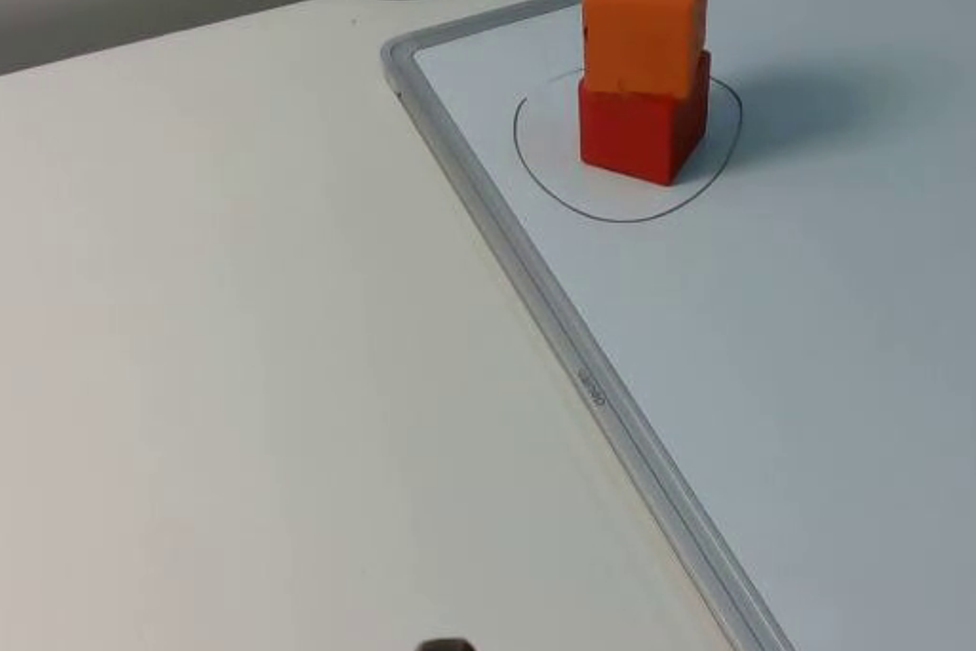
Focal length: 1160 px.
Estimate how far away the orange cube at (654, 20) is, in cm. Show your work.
Physical size ≈ 5.6 cm
Opposite edges: (583, 16), (705, 23)
Size in pixels = √((705 - 583)² + (23 - 16)²) = 122 px
Distance from the camera = focal length × physical size / size in pixels = 1160 × 5.6 / 122 = 53.2 cm
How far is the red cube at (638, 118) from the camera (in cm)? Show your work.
Physical size ≈ 6.4 cm
Opposite edges: (581, 118), (704, 118)
Size in pixels = 704 - 581 = 123 px
Distance from the camera = focal length × physical size / size in pixels = 1160 × 6.4 / 123 = 60.4 cm
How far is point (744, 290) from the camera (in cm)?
54.2
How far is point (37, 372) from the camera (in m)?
0.54
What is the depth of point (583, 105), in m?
0.57
